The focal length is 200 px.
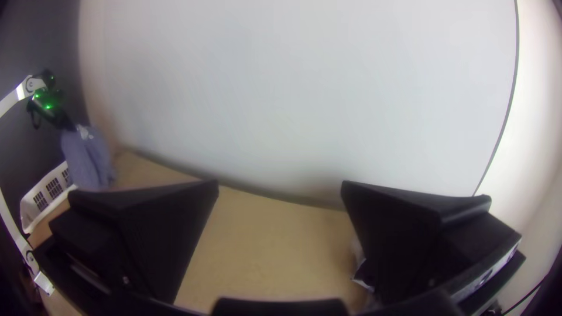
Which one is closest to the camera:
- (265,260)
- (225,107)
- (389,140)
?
(265,260)

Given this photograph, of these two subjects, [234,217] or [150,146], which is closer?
[234,217]

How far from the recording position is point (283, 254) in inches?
15.95

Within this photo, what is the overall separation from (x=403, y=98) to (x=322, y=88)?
23.1cm

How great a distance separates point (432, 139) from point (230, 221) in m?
0.637

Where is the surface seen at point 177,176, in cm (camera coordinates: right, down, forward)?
(-36.8, 15.0, 63.5)

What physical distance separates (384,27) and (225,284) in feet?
2.298

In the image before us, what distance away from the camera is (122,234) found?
0.123 feet

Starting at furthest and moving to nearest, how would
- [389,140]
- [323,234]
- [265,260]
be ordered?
[389,140], [323,234], [265,260]

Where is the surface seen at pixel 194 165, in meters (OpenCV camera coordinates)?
(-0.371, 0.135, 0.797)

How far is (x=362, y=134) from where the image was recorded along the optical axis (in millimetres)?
554

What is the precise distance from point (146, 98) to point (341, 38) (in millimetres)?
791

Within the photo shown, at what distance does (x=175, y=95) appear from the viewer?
672 mm

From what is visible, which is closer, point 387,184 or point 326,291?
point 326,291

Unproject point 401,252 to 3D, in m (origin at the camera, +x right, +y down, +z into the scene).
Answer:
(0.042, 0.042, 0.052)

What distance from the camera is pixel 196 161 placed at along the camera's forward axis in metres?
0.781

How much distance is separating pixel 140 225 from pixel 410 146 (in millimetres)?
646

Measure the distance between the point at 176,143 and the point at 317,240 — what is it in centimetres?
66.8

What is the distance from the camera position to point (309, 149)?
2.038 ft

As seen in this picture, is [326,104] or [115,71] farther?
[115,71]

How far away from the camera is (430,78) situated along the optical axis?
42.2 cm

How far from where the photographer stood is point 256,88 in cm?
57.9

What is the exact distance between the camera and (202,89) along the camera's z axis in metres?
0.631
